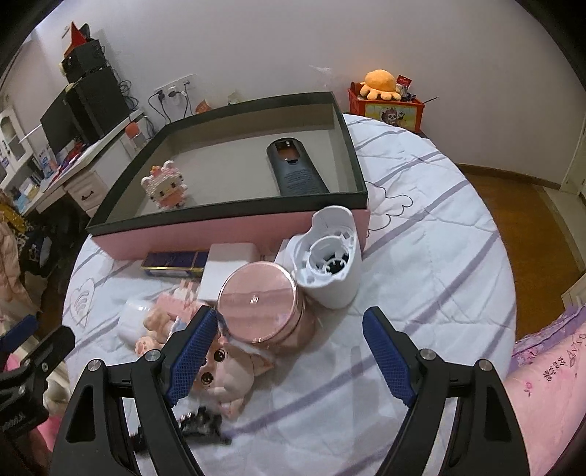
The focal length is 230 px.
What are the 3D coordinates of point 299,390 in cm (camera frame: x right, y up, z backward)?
(0.7, -8.7, -12.1)

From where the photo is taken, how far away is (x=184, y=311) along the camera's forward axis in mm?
141

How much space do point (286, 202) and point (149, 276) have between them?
0.16m

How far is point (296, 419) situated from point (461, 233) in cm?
20.2

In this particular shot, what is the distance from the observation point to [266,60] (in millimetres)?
783

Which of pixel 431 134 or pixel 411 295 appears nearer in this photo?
pixel 411 295

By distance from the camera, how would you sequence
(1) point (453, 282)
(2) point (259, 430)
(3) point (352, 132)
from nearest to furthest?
(2) point (259, 430) → (1) point (453, 282) → (3) point (352, 132)

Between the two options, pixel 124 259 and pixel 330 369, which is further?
pixel 124 259

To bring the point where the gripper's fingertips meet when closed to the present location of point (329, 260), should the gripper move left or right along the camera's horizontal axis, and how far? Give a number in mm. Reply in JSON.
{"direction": "right", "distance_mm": 24}

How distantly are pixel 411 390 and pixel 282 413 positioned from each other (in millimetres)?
89

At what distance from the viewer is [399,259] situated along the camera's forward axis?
16.2 cm

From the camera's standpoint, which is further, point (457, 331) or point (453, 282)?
point (453, 282)

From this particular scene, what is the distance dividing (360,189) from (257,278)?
86mm

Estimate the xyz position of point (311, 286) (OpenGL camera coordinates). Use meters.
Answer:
(0.011, -0.018, -0.114)

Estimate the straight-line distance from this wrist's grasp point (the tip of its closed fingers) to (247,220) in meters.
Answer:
0.07

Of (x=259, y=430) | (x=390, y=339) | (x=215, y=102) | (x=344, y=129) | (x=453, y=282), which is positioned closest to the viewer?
(x=390, y=339)

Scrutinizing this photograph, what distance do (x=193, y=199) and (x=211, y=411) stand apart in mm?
219

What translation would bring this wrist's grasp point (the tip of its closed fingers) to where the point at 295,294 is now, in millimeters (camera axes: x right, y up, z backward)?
(2, 16, 22)

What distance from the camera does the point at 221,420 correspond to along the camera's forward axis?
0.373 ft

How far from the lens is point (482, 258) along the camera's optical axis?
0.14m

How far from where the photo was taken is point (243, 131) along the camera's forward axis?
313mm

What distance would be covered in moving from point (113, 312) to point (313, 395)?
203 millimetres

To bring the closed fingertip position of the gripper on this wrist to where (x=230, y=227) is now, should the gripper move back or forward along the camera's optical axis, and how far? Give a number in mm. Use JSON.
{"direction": "forward", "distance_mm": 32}

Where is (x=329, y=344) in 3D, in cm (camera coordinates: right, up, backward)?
(2.6, -6.0, -13.6)

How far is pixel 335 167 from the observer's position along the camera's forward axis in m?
0.24

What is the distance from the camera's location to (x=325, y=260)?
0.14 meters

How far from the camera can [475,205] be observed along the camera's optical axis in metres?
0.18
